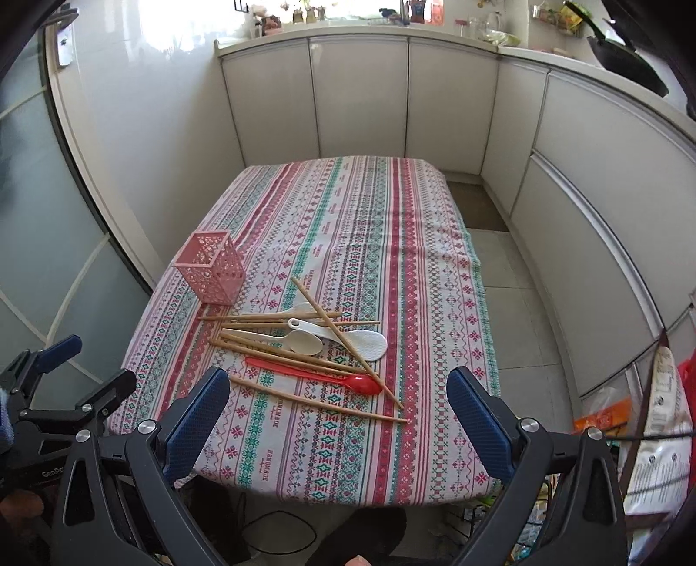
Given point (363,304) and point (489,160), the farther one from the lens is point (489,160).
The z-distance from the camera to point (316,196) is 612 mm.
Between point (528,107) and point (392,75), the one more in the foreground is point (528,107).
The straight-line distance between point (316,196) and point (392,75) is 752 mm.
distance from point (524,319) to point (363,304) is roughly 652 mm
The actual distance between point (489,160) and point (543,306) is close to 726 mm.
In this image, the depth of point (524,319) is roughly 722 mm.
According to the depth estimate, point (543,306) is 741 mm from the camera.
